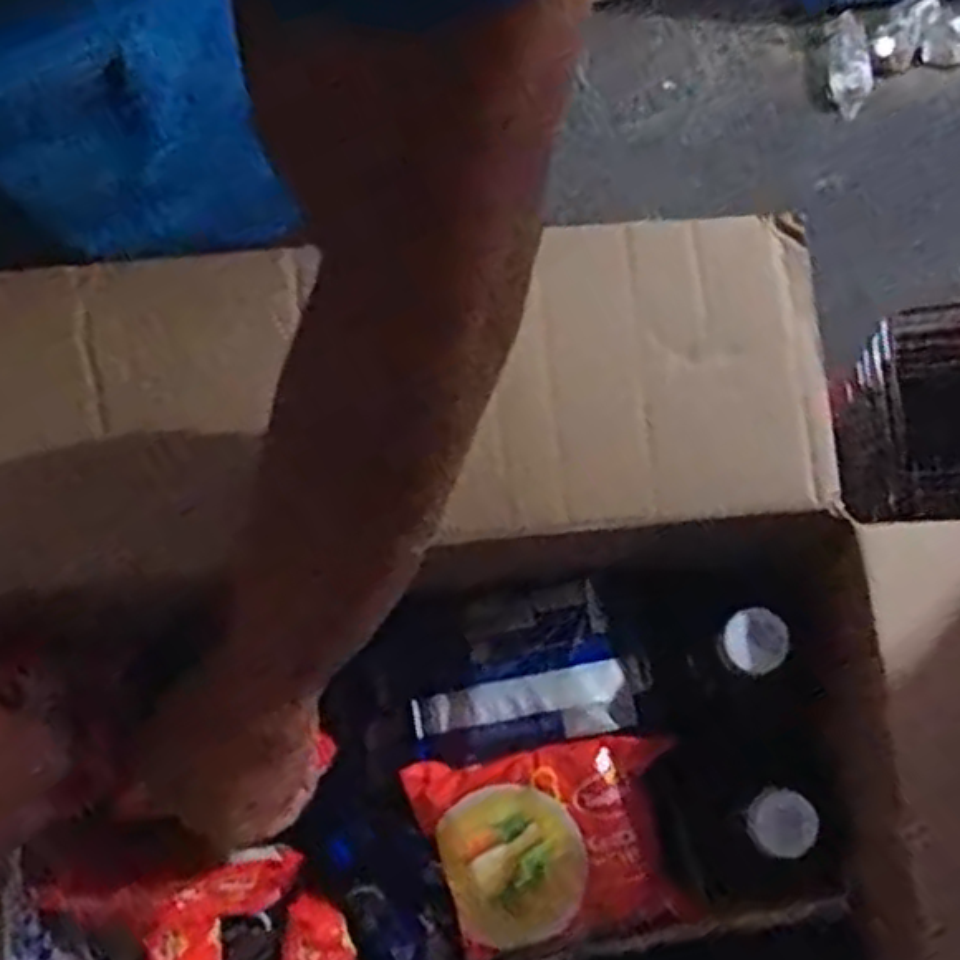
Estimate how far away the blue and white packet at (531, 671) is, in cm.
52.8
